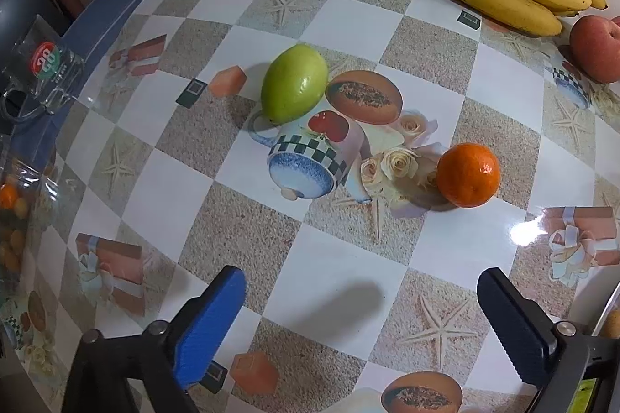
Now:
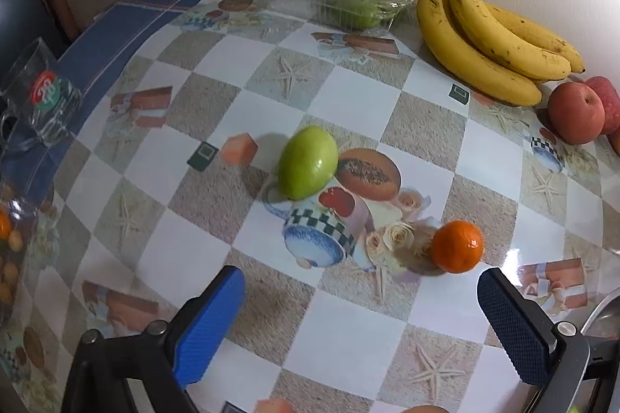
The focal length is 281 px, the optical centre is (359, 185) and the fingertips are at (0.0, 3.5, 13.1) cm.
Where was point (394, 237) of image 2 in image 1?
[394, 164]
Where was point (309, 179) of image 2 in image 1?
[292, 97]
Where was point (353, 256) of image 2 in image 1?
[345, 186]
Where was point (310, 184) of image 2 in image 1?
[293, 102]
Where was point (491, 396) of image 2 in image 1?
[507, 365]
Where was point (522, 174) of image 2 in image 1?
[544, 105]
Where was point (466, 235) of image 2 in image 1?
[477, 157]
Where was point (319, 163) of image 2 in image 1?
[305, 81]
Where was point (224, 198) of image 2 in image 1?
[209, 131]
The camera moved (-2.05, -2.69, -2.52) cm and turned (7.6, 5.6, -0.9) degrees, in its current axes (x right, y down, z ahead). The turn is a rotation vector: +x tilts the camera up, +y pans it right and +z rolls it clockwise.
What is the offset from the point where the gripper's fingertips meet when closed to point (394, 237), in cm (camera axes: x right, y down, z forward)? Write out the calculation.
Match in image 1: (394, 164)
Lens distortion: small
With the camera's turn undone = (394, 164) rotated by (-7.6, -5.6, 0.9) degrees = (366, 202)
Parallax in y = 202 - 237 = -35 px
Pixels from centre = 202 - 185 = 17 px
Depth = (focal length * move down - pixels from centre * move ahead) / parallax = (281 * (-2.69) - 17 * (-2.52)) / (-35) = (-755.89 - (-42.84)) / (-35) = -713.05 / (-35) = 20.4 cm
Right of the camera = (x - centre x) * depth / focal length = (394 - 359) * 20.4 / 281 = 2.5 cm
Down from the camera = (y - centre y) * depth / focal length = (237 - 185) * 20.4 / 281 = 3.8 cm
From the fingertips = (right, down, depth) - fingertips = (2.5, 3.8, 20.4) - (0.0, 3.5, 13.1) = (2.5, 0.3, 7.3) cm
Would closing now pinch that exact spot? no
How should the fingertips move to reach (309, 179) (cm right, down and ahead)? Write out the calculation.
Match in image 1: (292, 97)
Lens distortion: too large to triangulate
Estimated depth ~ 17.7 cm
Right of the camera = (x - centre x) * depth / focal length = (309 - 359) * 17.7 / 281 = -3.1 cm
Down from the camera = (y - centre y) * depth / focal length = (179 - 185) * 17.7 / 281 = -0.4 cm
From the fingertips = (right, down, depth) - fingertips = (-3.1, -0.4, 17.7) - (0.0, 3.5, 13.1) = (-3.1, -3.9, 4.6) cm
Would closing now pinch that exact spot? no
